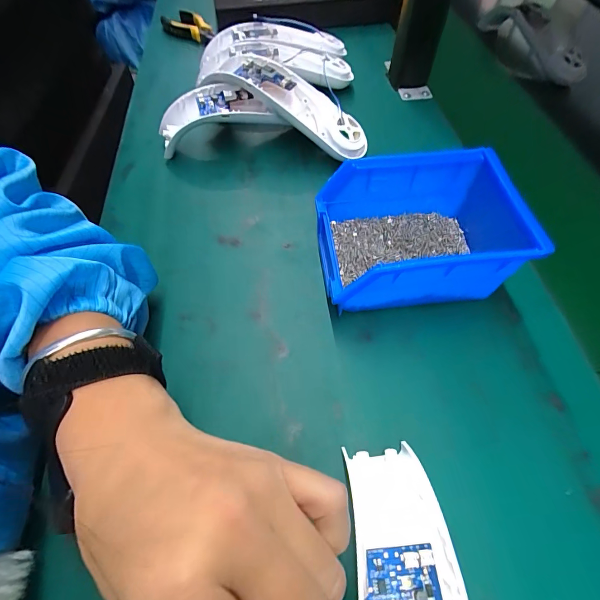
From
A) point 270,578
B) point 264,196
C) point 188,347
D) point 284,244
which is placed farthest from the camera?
point 264,196

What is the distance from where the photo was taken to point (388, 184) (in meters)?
0.281

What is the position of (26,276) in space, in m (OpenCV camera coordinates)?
(-0.136, -0.012, 0.170)

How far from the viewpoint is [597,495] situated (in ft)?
0.685

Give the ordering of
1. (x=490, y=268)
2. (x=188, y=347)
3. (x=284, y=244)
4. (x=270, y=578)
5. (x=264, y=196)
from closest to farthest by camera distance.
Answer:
(x=270, y=578), (x=490, y=268), (x=188, y=347), (x=284, y=244), (x=264, y=196)

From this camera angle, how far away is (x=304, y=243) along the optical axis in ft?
1.039

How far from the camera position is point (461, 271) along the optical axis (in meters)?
0.235

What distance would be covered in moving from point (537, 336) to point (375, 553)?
7.88 inches

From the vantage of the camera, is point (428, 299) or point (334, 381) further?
point (428, 299)

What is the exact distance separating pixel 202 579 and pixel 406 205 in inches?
11.32

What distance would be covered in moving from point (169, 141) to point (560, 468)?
44.0 cm

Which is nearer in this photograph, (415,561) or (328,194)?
(415,561)

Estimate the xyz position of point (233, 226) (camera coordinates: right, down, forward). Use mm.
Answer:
(-64, -71, 331)

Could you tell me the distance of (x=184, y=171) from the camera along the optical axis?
37.7 cm

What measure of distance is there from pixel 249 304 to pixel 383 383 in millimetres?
123

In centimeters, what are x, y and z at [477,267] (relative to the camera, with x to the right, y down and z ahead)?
(11.9, -2.2, 22.9)

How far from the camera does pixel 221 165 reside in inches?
14.94

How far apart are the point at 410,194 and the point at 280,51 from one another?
0.300 meters

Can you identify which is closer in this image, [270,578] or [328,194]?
[270,578]

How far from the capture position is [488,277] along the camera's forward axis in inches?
9.71

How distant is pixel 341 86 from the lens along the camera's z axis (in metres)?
0.450

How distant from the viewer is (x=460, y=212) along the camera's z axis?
1.018ft

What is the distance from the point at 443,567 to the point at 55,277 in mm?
236
